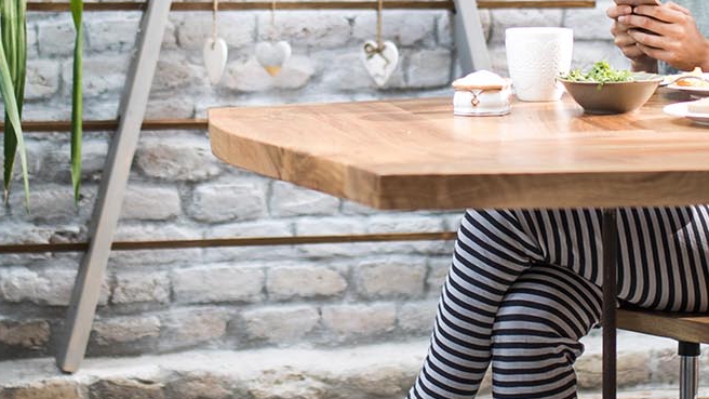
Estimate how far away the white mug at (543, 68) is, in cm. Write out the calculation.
Endpoints: (538, 27), (538, 101)
Physical size ≈ 10.1 cm
Size in pixels = 101 − 27 = 74 px
Focal length ≈ 1710 px
Distance from the camera = focal length × physical size / size in pixels = 1710 × 10.1 / 74 = 233.4 cm
